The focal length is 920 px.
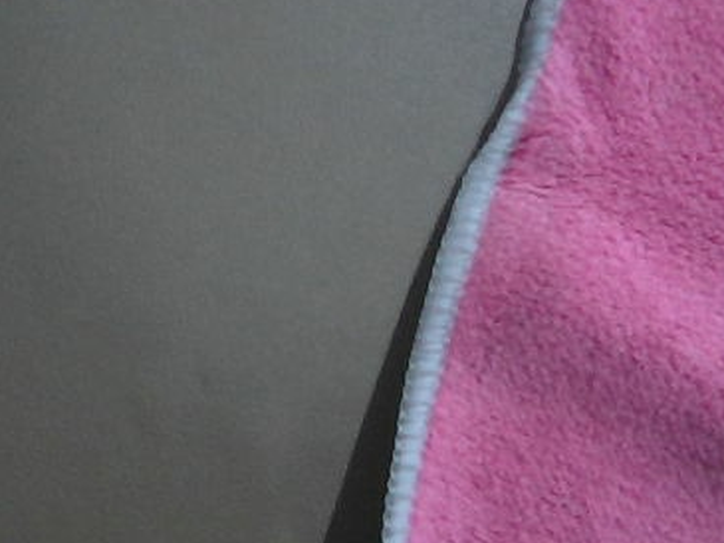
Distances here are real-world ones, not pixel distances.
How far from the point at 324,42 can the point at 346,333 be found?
0.182 ft

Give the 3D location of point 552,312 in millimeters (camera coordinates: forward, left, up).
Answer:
(175, -36, -8)

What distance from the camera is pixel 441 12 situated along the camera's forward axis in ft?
0.597

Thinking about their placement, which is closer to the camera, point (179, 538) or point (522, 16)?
point (179, 538)

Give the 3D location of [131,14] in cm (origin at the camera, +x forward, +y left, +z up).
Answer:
(17.0, 4.2, 4.7)

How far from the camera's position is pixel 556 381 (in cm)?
17.5

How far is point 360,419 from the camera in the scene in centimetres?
17.1

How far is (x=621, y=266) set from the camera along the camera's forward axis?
179 mm

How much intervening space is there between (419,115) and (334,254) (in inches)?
1.25

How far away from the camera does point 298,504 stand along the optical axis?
0.167 meters

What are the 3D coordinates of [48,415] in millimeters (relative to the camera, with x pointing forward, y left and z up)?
(160, 55, -25)

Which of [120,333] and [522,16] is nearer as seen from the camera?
[120,333]

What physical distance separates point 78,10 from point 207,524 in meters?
0.096

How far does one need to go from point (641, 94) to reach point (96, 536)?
13.4 centimetres

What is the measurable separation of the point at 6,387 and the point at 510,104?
10.7 centimetres

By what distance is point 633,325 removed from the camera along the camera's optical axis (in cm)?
17.7

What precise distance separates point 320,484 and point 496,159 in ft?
0.230

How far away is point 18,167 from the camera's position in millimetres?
164

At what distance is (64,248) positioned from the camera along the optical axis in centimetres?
16.4

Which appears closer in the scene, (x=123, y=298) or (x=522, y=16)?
(x=123, y=298)

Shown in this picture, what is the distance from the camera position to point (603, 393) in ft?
0.579
